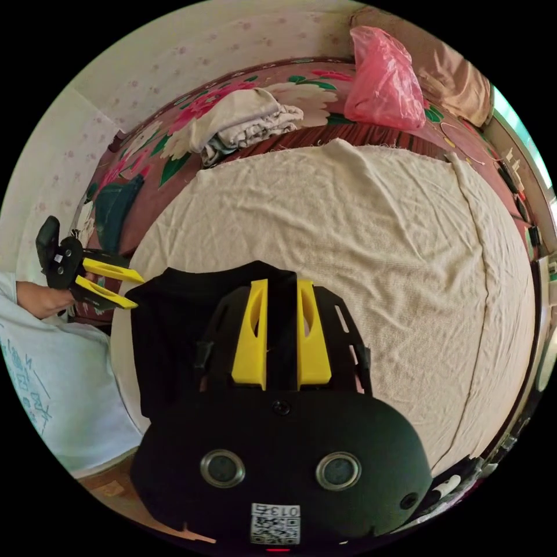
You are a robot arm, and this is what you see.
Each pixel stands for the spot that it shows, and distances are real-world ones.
How far is the spot at [151, 221] from the spot at [325, 279]?
=> ~0.476 m
Relative to the camera, is the spot at [151, 221] nearer than the spot at [208, 212]?
=> no
Identify whichever of the spot at [371, 170] and the spot at [245, 409] lies farther from the camera.
=> the spot at [371, 170]
please estimate depth for the spot at [270, 232]
=> ~0.188 m
The spot at [245, 409] from the spot at [274, 249], distance?
=> ~0.163 m
